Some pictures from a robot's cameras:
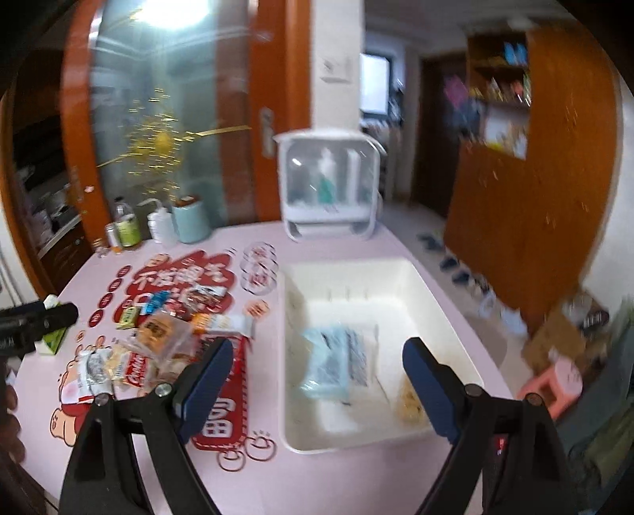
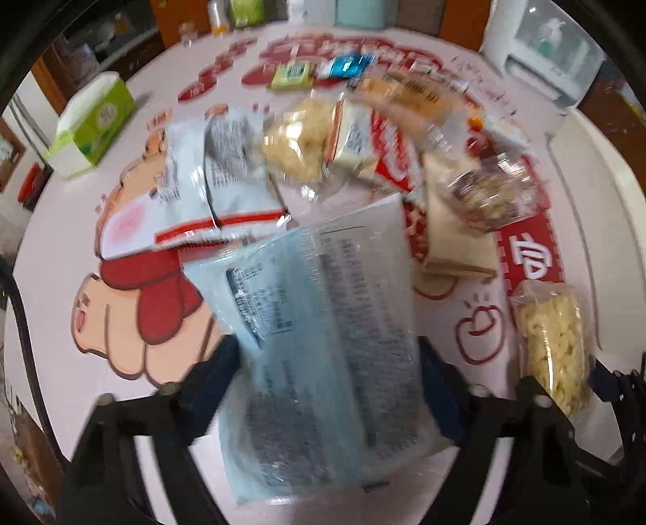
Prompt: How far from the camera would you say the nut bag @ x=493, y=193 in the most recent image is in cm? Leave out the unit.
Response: 11.6

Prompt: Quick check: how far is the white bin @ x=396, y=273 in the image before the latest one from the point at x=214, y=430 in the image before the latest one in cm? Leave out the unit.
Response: 42.2

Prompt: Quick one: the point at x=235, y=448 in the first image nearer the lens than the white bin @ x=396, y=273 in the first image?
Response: Yep.

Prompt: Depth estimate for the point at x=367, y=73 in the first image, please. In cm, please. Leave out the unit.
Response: 251.8

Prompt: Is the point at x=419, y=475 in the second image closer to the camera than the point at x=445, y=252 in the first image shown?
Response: Yep.

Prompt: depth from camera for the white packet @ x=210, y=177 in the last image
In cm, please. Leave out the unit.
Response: 13.2

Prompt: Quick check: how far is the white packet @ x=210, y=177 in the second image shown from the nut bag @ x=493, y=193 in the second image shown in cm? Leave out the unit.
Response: 17.0

